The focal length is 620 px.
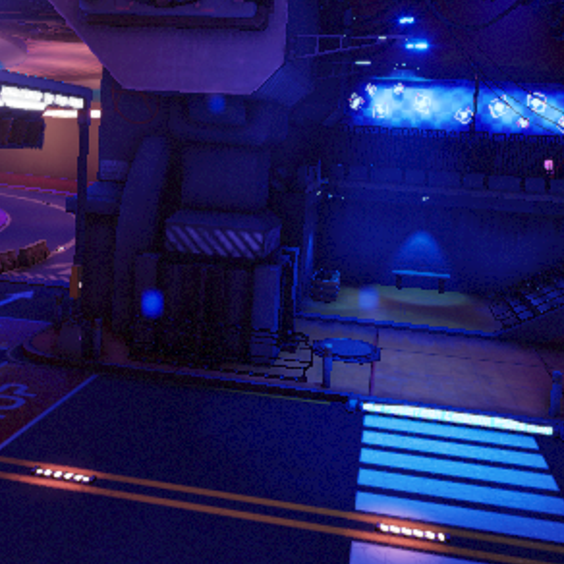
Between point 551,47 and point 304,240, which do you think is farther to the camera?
point 551,47

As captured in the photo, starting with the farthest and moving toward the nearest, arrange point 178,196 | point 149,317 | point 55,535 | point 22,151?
point 22,151 > point 178,196 > point 149,317 > point 55,535

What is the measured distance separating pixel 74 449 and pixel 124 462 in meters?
1.16

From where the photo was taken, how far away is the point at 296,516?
11193 millimetres

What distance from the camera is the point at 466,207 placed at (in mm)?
26565

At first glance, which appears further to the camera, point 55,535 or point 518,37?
point 518,37

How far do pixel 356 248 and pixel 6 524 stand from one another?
19.7 meters

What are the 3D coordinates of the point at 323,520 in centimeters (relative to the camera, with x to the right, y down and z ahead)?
(70, 389, 1114)

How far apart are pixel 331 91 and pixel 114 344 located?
1530cm

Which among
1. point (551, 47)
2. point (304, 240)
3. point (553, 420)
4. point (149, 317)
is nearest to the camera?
point (553, 420)

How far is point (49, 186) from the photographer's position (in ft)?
210

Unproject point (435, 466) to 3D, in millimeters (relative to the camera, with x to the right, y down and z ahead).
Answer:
(3090, 3574, 13143)

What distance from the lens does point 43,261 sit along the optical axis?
29726 millimetres

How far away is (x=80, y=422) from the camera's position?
1401 centimetres

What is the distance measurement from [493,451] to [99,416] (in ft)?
28.2

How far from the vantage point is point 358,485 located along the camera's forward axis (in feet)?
40.2

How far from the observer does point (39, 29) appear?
1099 inches

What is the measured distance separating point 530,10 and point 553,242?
43.7ft

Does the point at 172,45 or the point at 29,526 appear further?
the point at 172,45

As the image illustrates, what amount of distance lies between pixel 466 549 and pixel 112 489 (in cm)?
603

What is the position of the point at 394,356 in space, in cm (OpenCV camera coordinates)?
(336, 206, 1892)

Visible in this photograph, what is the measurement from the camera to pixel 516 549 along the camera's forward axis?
1071 centimetres

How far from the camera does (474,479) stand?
12729 mm
